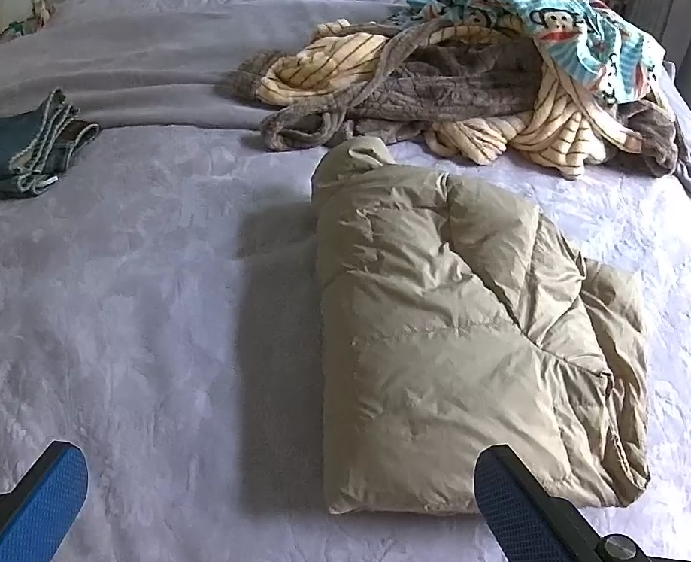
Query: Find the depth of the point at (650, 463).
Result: Around 37.5cm.
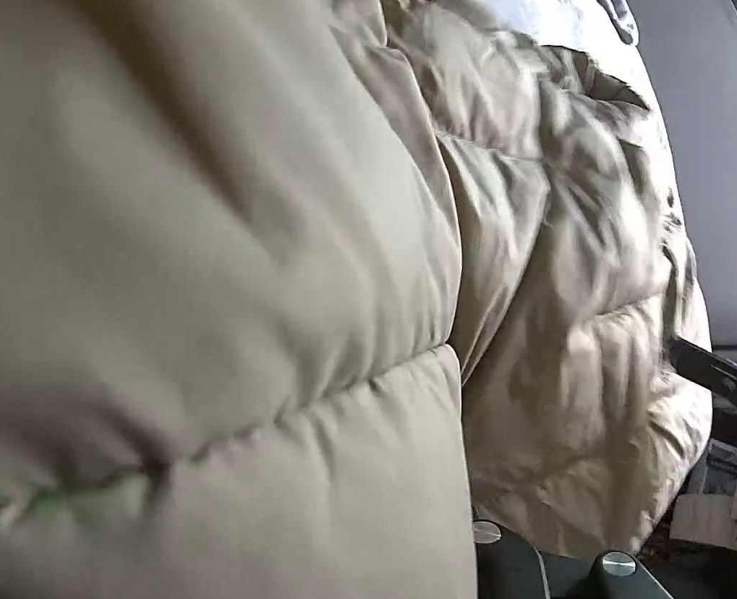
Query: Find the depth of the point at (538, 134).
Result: Around 16.9cm.
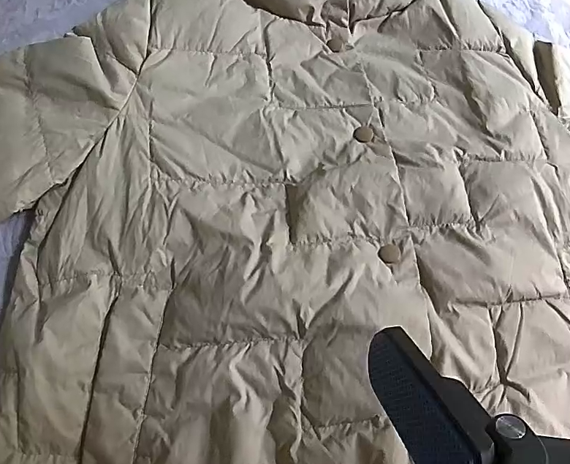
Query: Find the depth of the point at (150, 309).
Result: Around 29.1cm.
